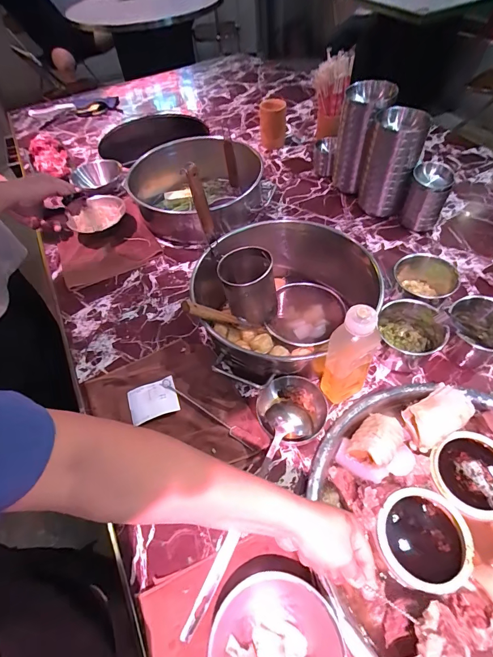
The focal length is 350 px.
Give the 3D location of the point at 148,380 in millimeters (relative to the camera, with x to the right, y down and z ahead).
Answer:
(-185, 98, 668)

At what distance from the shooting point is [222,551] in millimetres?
497

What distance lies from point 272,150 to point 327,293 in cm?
57.3

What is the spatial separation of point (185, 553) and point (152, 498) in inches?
9.11

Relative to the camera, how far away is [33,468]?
0.921 feet

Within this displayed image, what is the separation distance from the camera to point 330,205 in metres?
0.974

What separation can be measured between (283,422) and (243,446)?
0.087 metres

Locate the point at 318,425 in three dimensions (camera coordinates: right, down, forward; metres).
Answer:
(0.120, 0.162, 0.593)

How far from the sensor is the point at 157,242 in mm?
927

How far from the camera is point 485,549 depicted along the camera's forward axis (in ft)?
1.614

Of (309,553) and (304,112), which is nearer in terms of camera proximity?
(309,553)

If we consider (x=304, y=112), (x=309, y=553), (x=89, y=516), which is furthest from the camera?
(x=304, y=112)

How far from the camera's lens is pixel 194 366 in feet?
2.206

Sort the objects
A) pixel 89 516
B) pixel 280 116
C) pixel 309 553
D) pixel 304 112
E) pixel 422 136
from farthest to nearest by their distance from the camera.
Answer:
pixel 304 112 > pixel 280 116 > pixel 422 136 > pixel 309 553 > pixel 89 516

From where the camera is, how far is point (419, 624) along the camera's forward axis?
1.312ft

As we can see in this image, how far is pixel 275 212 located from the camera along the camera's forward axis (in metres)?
0.954

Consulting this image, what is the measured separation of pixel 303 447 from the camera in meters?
0.576

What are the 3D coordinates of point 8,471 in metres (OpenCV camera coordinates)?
(-0.176, 0.106, 0.261)

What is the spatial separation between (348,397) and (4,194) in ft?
2.248

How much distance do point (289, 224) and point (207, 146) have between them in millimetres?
487

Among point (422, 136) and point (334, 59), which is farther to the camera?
point (334, 59)

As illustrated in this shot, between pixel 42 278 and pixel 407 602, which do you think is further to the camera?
pixel 42 278

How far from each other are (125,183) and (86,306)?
1.313 ft
